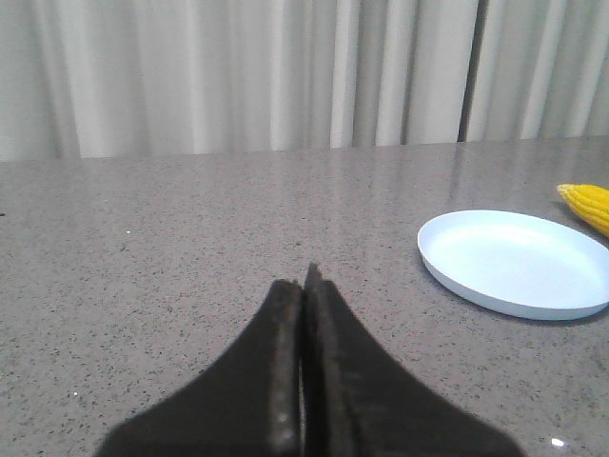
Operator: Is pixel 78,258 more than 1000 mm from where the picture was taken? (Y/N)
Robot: N
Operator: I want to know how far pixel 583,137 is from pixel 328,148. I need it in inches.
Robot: They're about 20 in apart.
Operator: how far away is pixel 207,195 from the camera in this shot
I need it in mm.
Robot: About 621 mm from the camera.
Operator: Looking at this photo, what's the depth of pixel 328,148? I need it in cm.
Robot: Maybe 84 cm.
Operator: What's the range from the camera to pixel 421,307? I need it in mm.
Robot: Depth: 402 mm.
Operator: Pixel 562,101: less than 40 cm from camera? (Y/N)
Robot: N
